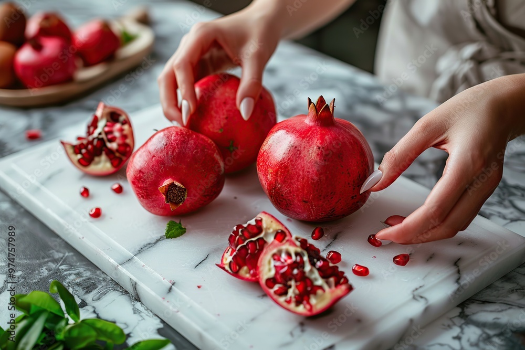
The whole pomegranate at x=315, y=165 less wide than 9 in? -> Yes.
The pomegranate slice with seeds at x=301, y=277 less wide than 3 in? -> Yes.
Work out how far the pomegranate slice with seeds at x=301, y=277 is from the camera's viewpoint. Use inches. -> The pomegranate slice with seeds at x=301, y=277 sits about 22.9 in away.
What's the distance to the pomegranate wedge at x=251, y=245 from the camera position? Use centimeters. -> I'd say 61.9 cm.
